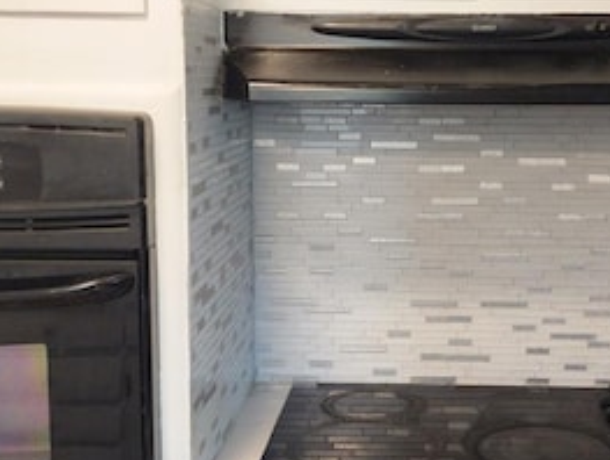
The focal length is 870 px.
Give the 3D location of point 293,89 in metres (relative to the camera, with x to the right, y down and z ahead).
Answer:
(-0.02, -0.25, 1.53)

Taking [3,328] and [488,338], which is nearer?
[3,328]

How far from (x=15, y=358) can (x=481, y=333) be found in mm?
958

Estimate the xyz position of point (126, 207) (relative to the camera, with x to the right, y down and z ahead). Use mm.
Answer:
(-262, -34, 1341)

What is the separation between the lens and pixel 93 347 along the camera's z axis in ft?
4.52

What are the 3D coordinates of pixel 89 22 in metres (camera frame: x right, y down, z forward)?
(-0.32, -0.31, 1.35)

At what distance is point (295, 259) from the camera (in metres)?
1.91

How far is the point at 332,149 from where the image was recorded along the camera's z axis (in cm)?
187

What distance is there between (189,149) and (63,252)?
240 mm

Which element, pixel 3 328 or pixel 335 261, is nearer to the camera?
pixel 3 328

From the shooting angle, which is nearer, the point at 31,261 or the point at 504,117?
the point at 31,261

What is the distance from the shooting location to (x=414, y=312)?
190 cm

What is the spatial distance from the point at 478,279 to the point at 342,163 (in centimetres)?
39

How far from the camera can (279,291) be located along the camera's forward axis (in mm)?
1929

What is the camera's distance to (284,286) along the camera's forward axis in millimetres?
1926

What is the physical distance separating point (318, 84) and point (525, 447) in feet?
2.48

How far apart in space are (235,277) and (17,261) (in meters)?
0.49

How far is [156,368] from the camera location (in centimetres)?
140

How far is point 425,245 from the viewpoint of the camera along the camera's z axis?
1878mm

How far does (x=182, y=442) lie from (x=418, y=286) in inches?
26.7

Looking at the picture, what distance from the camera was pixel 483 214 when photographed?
1853 millimetres
